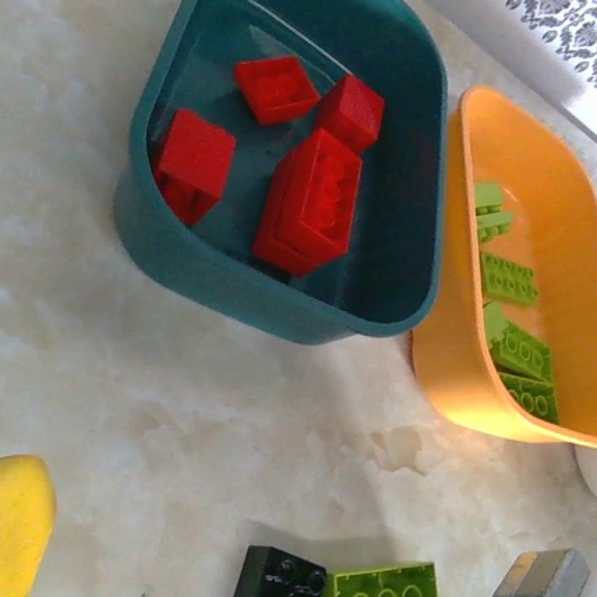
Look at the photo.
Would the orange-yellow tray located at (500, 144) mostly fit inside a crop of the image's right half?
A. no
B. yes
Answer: B
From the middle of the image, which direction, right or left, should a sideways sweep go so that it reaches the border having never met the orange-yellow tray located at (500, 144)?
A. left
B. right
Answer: A
